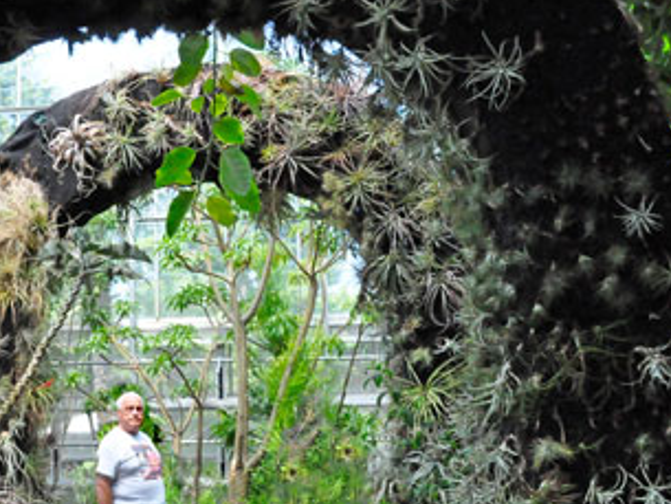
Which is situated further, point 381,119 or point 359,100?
point 359,100

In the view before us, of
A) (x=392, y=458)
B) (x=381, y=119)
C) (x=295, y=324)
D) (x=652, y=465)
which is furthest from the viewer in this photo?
(x=295, y=324)

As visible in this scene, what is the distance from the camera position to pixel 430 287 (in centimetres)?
418

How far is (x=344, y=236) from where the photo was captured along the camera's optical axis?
17.2 feet

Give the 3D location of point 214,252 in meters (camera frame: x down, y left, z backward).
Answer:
(0.00, 1.04, -8.73)

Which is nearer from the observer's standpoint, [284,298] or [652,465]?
[652,465]

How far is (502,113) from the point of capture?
2.38 meters

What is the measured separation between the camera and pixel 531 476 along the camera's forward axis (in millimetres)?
2317

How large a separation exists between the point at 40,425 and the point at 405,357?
1811mm

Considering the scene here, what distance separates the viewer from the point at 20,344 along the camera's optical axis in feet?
15.1

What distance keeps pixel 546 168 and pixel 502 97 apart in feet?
0.61

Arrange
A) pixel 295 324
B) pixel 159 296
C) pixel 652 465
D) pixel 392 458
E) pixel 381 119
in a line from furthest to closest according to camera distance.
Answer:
pixel 159 296, pixel 295 324, pixel 392 458, pixel 381 119, pixel 652 465

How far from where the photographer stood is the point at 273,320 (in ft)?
26.4

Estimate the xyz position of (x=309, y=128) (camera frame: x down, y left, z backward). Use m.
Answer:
(-0.56, 0.12, -4.69)

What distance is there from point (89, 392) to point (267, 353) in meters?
1.66

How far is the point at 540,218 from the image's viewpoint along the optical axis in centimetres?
236

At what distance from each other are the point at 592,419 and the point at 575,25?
2.84ft

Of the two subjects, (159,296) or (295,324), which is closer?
(295,324)

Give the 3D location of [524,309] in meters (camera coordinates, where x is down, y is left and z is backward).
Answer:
(0.13, -0.42, -2.36)

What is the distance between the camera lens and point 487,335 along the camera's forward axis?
8.00ft

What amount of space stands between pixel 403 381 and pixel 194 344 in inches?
181

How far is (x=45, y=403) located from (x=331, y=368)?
13.7 ft

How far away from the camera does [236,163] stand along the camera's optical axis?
1.29m
